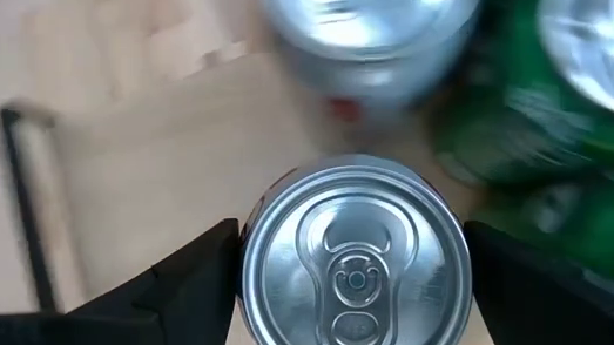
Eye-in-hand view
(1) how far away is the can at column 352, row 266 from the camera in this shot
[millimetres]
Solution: 88 millimetres
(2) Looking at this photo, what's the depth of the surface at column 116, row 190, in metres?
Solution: 0.23 metres
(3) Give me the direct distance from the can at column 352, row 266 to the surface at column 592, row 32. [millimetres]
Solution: 82 millimetres
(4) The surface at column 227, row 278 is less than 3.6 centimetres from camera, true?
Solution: no
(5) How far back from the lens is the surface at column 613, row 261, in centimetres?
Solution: 9 centimetres
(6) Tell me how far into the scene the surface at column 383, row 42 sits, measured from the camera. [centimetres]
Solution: 10 centimetres
